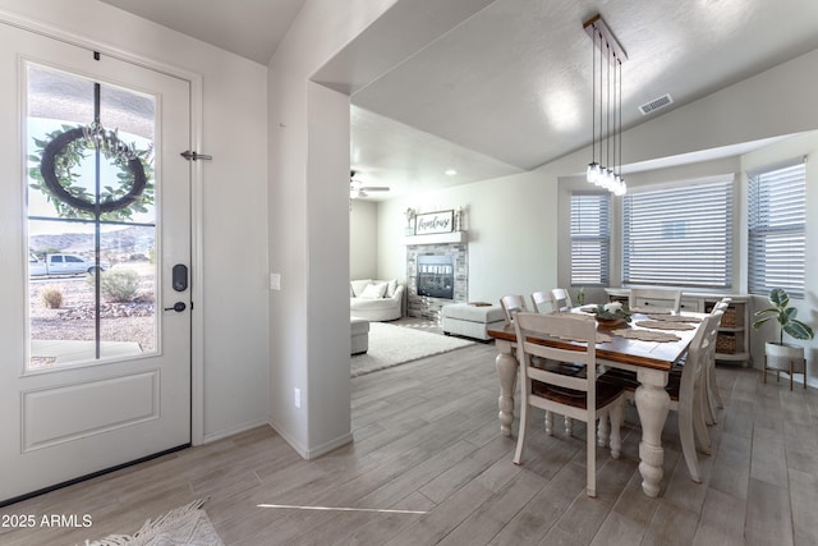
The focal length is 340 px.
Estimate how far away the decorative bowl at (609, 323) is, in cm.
268.8
